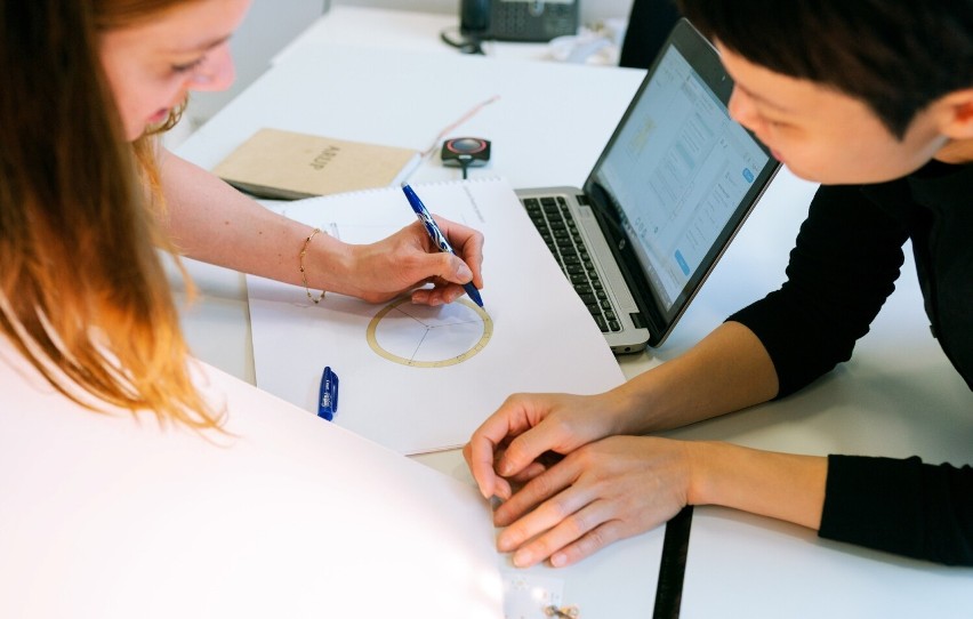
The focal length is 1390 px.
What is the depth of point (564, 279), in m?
1.189
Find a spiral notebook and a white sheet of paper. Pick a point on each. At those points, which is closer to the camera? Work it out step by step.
Spiral notebook: at (311, 166), depth ≈ 137.0 cm
White sheet of paper: at (435, 392), depth ≈ 106.7 cm
Comparison: 106.7 < 137.0
Closer: white sheet of paper
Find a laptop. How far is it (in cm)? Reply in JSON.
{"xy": [658, 198], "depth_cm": 118.5}
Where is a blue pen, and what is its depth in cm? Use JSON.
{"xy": [436, 235], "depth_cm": 113.5}
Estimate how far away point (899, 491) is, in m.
0.959
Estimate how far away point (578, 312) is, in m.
1.147
